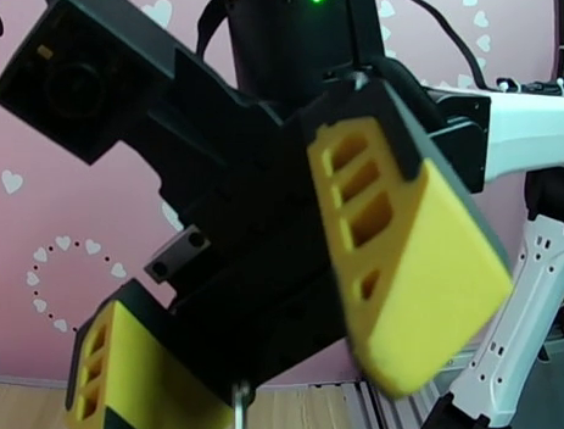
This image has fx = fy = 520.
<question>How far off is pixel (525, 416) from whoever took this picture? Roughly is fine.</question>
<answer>Approximately 0.60 metres.</answer>
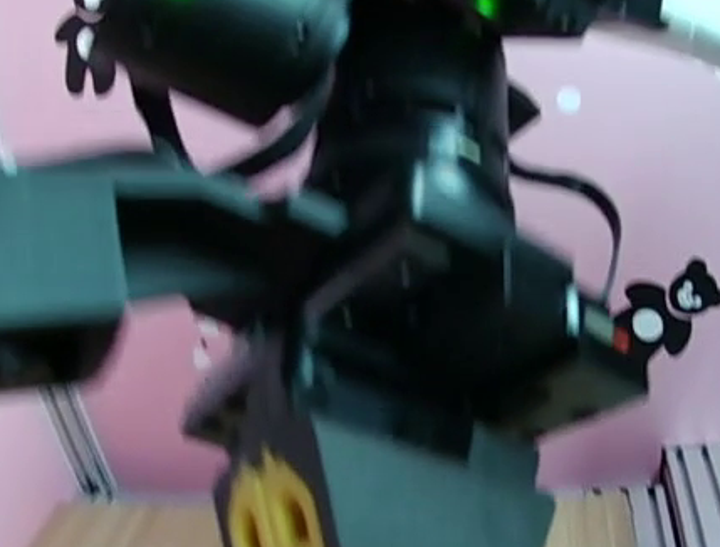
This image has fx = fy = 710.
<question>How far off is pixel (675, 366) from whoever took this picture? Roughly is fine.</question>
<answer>Approximately 0.67 metres.</answer>
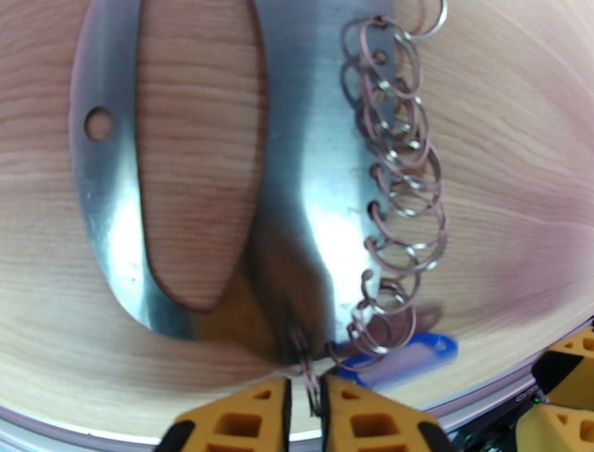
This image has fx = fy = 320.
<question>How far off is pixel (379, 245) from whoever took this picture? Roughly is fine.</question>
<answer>Approximately 0.09 metres.</answer>
